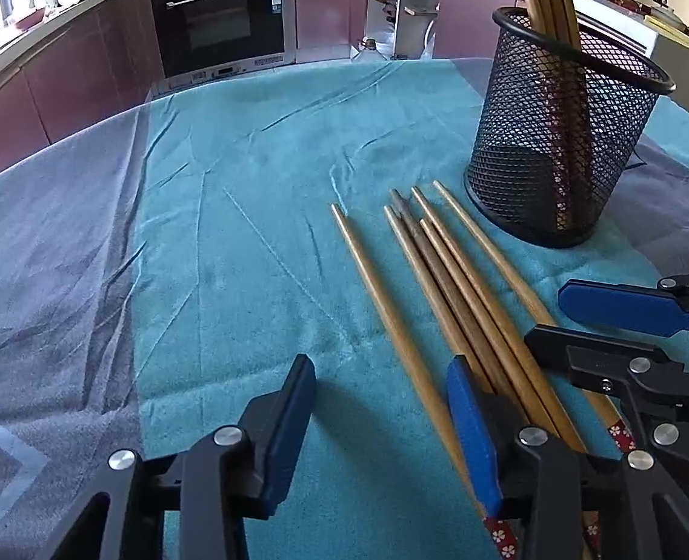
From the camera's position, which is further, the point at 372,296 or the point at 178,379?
the point at 372,296

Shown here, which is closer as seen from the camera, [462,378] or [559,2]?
[462,378]

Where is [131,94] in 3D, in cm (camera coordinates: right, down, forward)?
(-111.2, -92.5, 150.4)

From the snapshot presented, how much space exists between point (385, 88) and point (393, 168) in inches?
3.89

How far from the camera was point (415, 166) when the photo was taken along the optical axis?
0.653 feet

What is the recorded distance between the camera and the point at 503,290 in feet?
0.485

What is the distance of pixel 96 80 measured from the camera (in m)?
1.033

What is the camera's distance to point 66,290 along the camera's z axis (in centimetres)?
14.8

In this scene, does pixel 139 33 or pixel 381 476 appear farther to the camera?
pixel 139 33

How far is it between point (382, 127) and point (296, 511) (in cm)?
21.2

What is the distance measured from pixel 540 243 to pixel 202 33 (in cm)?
225.4

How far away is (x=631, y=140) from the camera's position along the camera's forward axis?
0.380 ft

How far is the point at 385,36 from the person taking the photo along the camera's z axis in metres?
1.553

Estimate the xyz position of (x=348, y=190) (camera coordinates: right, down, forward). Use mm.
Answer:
(2, -46, 187)

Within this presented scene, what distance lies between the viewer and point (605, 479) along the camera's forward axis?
0.190 ft

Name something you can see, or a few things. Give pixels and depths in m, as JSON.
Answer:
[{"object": "table", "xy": [232, 257], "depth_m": 0.160}]

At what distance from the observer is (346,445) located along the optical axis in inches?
4.43

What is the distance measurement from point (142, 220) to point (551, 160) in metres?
0.199
